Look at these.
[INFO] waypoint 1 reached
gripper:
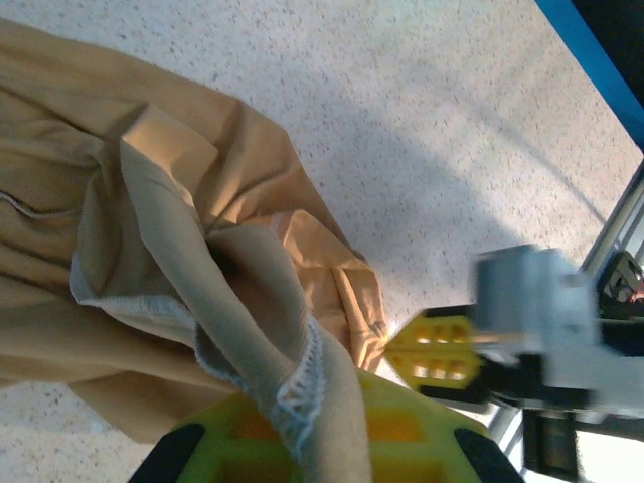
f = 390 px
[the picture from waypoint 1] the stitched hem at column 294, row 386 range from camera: 0.076 m
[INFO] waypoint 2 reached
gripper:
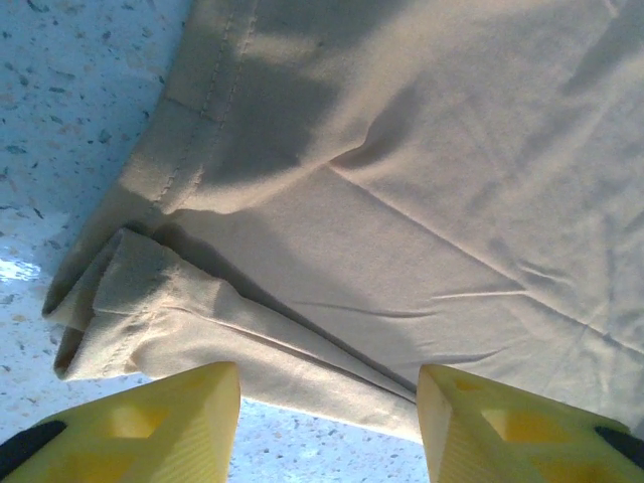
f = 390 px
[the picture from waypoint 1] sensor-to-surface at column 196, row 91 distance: 0.312 m
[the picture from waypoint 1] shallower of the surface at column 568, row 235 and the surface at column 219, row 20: the surface at column 219, row 20
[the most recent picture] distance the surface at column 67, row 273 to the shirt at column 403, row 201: 0.115 m
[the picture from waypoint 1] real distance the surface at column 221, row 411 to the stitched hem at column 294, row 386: 0.015 m
